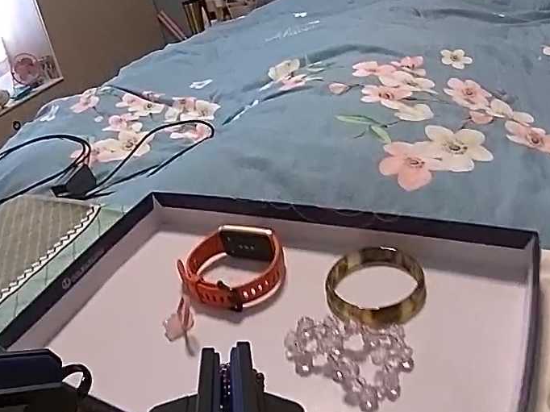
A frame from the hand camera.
Am I right that the orange watch is wider than 5 centimetres?
Yes
How far off is the orange watch from whoever took this picture, in cm? Leave out the unit.
34.0
